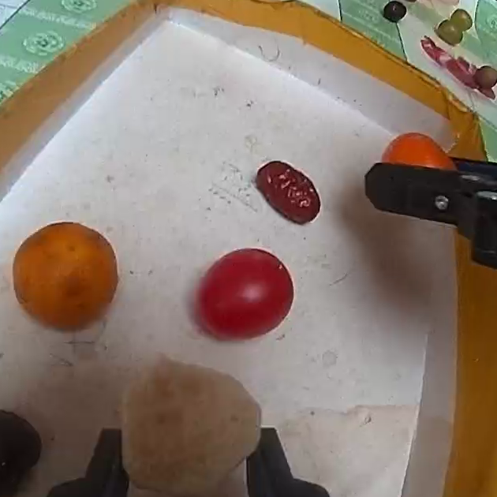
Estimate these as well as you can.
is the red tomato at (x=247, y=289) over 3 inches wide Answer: nope
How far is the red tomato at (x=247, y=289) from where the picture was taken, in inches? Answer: 5.9
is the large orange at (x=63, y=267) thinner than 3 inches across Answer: yep
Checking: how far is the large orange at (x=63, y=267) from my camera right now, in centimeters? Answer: 13.4
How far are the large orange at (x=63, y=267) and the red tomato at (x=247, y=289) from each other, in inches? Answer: 2.2
